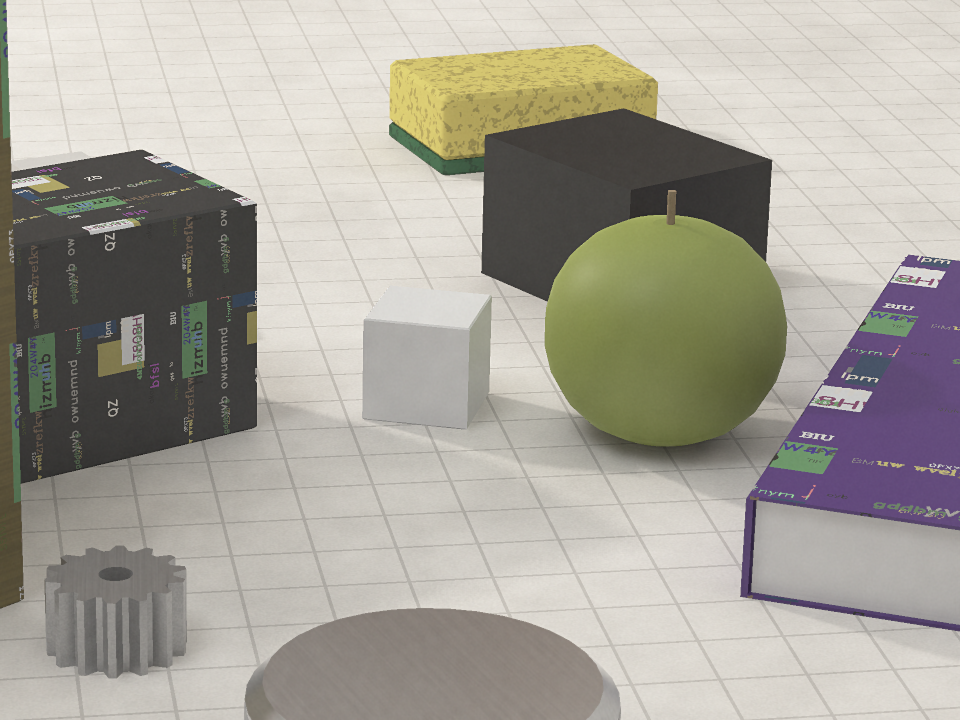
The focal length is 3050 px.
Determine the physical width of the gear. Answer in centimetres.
That'd be about 3.5 cm.
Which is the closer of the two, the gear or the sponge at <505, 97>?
The gear is in front.
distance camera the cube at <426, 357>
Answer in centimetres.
Roughly 92.2 cm from the viewpoint.
